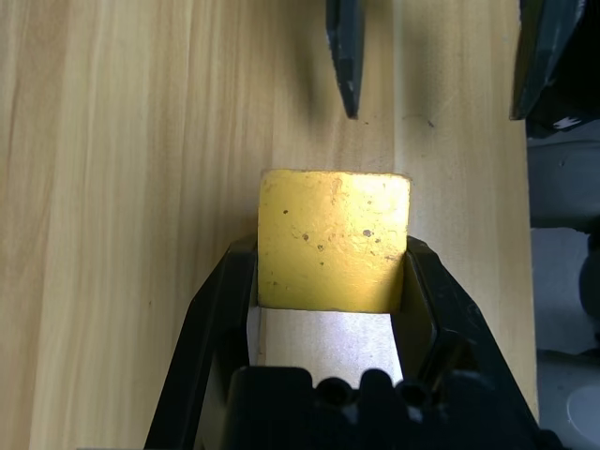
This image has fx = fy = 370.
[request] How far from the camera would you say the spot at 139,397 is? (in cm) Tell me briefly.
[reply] Close to 22.1cm.
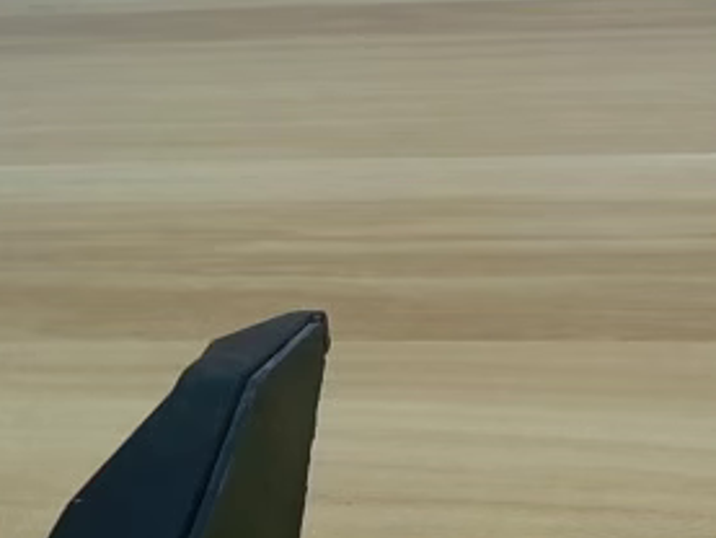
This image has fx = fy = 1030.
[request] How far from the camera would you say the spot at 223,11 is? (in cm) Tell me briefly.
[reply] Close to 42.5cm.
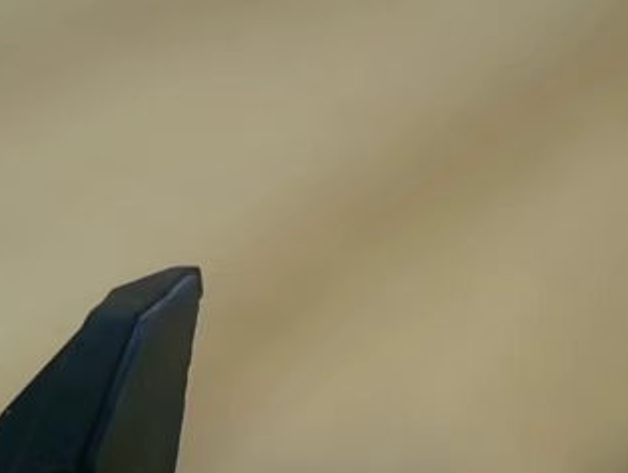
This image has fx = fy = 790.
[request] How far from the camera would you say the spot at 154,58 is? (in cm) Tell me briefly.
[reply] Close to 39.2cm.
